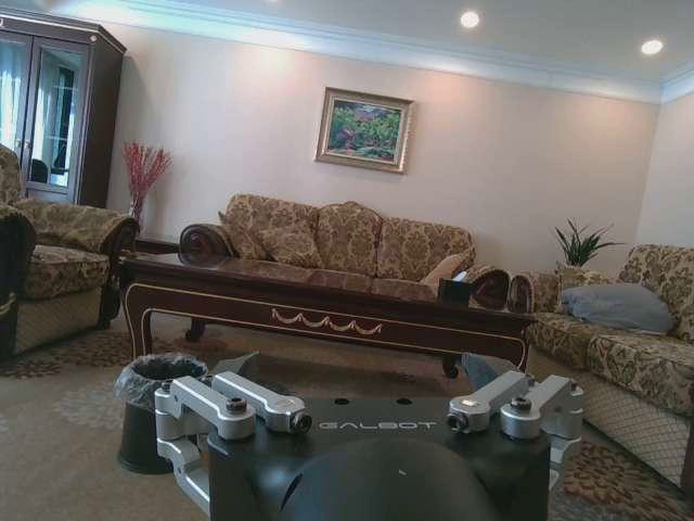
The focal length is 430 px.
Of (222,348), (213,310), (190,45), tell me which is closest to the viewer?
(213,310)

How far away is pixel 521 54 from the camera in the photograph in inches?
145.77

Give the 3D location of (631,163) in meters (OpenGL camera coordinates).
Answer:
(2.631, 0.910, -3.845)

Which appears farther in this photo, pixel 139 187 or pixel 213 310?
pixel 139 187

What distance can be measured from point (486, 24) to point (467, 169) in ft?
3.81

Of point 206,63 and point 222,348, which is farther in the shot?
point 206,63

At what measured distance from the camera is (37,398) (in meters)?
1.51

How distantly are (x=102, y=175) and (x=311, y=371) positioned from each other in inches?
108.83

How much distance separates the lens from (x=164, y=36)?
375.9cm

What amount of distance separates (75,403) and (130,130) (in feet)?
9.86

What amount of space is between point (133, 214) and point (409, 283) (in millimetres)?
2498

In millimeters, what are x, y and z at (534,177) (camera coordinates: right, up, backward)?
(1736, 779, -3849)

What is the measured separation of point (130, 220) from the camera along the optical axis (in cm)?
248.7

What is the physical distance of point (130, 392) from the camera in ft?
3.74

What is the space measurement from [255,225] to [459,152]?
1926mm

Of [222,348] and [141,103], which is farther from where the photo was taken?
[141,103]

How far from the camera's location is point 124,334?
241.5 cm

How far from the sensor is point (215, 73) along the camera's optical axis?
12.407ft

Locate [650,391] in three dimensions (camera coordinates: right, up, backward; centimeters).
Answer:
(114.8, -47.9, -157.6)

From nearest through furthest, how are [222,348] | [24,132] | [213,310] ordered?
1. [213,310]
2. [222,348]
3. [24,132]

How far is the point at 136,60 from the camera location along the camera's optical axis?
12.366 ft

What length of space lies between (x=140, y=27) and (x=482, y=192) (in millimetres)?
3398

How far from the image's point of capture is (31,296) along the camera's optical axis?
1.79 metres
